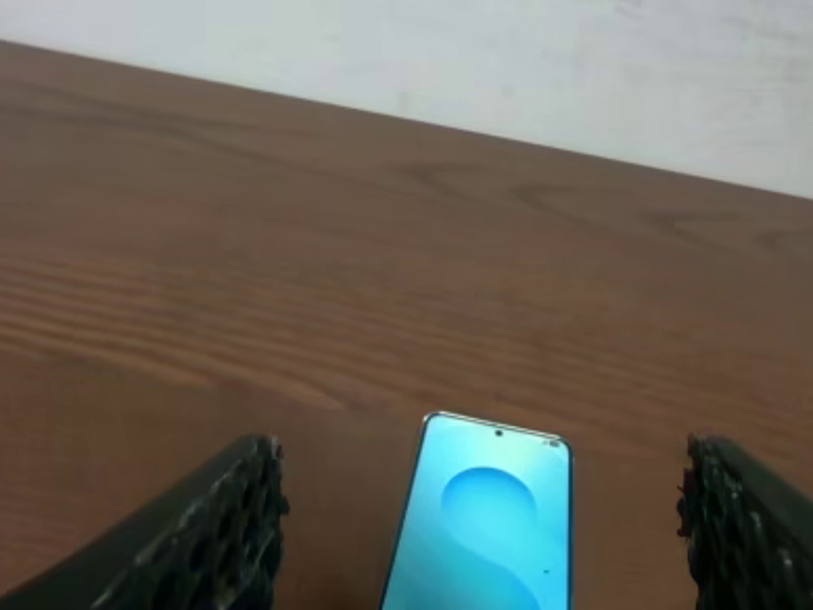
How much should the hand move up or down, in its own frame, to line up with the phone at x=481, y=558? Down: 5.8in.
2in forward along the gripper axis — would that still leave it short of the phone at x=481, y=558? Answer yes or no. Yes.
